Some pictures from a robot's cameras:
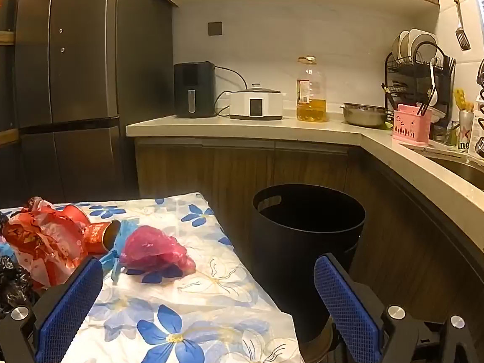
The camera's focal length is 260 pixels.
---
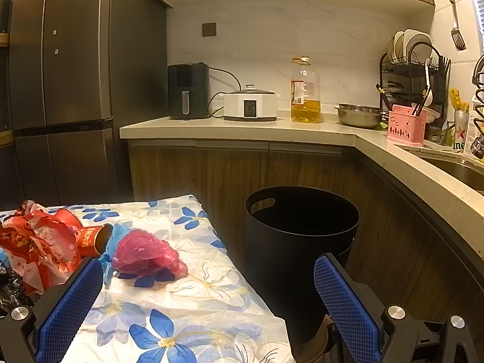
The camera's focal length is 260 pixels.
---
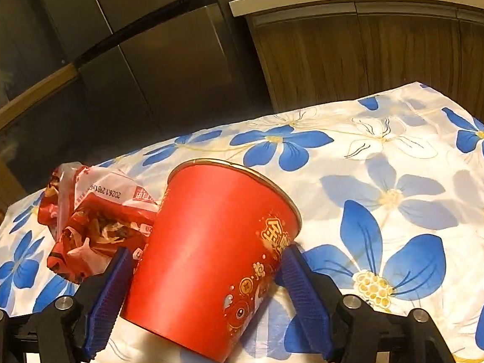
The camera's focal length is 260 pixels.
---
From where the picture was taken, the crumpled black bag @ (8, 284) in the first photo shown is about 0.257 metres away.
